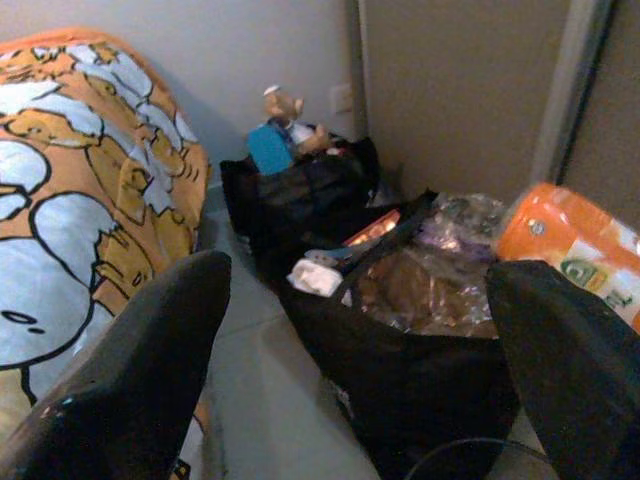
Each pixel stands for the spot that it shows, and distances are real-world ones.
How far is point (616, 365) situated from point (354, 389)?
604 millimetres

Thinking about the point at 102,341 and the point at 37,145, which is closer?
the point at 102,341

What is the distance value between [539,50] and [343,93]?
0.743m

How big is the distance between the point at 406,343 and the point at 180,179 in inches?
22.68

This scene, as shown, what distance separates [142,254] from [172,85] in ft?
2.213

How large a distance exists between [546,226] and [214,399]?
30.60 inches

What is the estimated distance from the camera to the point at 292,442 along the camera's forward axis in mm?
762

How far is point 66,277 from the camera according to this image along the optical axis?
353 mm

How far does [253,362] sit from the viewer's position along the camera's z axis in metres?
0.878

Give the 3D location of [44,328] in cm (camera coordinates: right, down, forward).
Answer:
(-21.0, 6.7, 30.3)

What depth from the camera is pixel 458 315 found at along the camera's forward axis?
0.555 metres

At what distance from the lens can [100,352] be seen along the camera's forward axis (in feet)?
0.203

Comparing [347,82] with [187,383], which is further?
[347,82]

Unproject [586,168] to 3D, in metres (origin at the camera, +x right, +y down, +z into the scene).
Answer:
(0.365, -0.098, 0.563)

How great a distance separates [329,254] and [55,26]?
0.767 m

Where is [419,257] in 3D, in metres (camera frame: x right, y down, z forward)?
(0.152, 0.029, 0.648)

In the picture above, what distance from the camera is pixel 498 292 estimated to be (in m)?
0.096

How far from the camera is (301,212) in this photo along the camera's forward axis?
35.01 inches

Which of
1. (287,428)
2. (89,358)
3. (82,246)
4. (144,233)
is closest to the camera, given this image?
(89,358)

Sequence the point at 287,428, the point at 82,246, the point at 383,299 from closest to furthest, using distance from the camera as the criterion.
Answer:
1. the point at 82,246
2. the point at 383,299
3. the point at 287,428

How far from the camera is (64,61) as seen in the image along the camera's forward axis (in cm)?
73.7

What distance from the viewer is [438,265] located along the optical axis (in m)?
0.617

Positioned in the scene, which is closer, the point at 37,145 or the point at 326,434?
the point at 37,145
